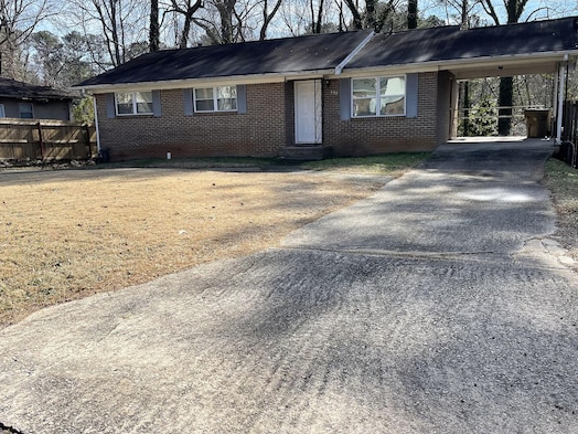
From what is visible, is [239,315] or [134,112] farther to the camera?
[134,112]

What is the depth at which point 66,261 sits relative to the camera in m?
5.12

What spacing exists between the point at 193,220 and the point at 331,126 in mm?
10858

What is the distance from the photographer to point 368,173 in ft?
39.9

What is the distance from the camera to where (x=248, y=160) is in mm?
16974

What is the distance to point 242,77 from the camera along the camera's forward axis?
17.1 m

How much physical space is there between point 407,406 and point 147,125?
18200 millimetres

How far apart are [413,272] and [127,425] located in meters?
3.07

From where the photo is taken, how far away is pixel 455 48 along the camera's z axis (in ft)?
53.3

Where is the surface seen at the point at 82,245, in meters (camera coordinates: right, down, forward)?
(-2.32, 0.32, 5.60)

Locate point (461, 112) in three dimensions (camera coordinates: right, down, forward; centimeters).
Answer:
(911, -553, 2724)

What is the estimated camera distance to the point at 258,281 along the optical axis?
15.2ft

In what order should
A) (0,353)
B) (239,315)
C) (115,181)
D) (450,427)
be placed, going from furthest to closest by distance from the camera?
(115,181) → (239,315) → (0,353) → (450,427)

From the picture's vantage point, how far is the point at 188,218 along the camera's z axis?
7202mm

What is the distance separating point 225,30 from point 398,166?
20.4 metres

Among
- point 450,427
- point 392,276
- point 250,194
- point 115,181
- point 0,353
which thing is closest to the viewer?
point 450,427

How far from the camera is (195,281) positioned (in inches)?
184

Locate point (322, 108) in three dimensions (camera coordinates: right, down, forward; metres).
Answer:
(1.13, -3.64, 17.19)

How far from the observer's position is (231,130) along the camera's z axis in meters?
18.1

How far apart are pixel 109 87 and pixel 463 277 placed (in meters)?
17.5

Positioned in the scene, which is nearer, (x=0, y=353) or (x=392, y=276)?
(x=0, y=353)

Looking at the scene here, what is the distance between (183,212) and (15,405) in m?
5.05

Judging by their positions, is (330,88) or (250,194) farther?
(330,88)
